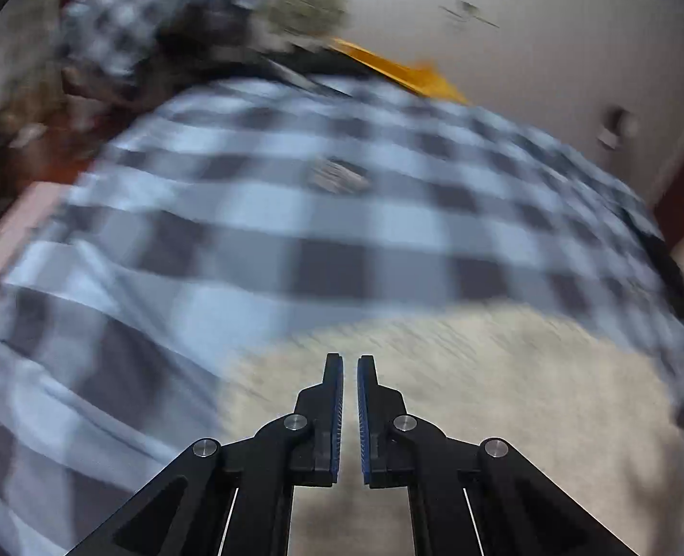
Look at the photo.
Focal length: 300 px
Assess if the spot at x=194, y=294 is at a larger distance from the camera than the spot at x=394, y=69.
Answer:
no
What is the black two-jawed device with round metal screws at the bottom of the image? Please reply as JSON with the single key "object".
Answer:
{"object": "robot gripper"}
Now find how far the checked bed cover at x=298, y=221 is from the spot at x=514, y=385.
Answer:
26.3cm
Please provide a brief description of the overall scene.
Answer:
A black gripper extends over a surface covered with a checked fabric in dark and pale tones. A cream-coloured, soft-looking material lies in front of the gripper, and a yellow item rests near the far edge. A pale wall stands in the background, and much of the view is blurred.
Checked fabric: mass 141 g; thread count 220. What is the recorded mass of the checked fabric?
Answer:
The recorded mass of the checked fabric is 141 g.
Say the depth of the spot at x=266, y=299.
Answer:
24.1cm
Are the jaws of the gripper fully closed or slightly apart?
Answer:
Slightly apart
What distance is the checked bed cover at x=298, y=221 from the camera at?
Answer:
30.6cm
